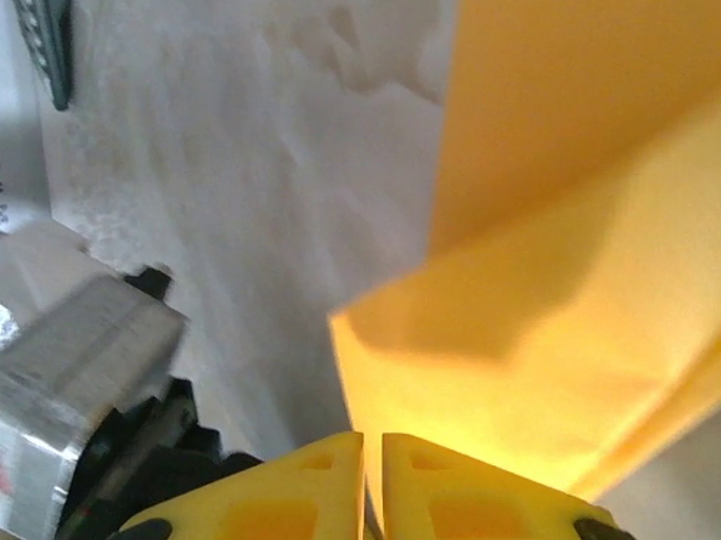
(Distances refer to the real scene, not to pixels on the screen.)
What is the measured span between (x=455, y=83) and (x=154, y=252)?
0.235m

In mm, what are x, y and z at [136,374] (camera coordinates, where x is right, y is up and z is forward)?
(-46, -21, 117)

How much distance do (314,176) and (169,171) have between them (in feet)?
0.420

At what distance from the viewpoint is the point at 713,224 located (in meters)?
0.077

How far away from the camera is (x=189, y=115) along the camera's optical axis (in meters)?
0.228

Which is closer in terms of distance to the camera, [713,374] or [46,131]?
[713,374]

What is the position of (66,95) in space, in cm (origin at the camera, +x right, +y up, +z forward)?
(-20.7, 12.3, 39.4)

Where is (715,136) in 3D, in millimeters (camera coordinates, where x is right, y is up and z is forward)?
(49, 18, 75)

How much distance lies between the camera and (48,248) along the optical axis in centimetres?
13.7

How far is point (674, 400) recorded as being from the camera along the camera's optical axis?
0.283 ft

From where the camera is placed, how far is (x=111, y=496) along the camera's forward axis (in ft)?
0.509

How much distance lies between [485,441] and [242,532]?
6.6cm

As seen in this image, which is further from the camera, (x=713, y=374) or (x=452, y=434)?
(x=452, y=434)

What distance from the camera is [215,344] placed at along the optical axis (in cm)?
25.2

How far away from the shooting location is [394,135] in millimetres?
129

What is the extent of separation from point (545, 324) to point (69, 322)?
93 mm

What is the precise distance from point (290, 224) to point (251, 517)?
114 millimetres

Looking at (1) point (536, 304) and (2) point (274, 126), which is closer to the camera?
(1) point (536, 304)

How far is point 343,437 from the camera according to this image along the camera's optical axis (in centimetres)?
8.8

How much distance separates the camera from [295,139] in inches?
6.50

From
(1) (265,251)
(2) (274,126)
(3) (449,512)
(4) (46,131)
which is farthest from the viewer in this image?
(4) (46,131)

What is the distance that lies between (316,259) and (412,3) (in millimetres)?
78

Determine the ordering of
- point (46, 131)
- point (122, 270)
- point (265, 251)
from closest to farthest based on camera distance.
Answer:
point (265, 251), point (122, 270), point (46, 131)
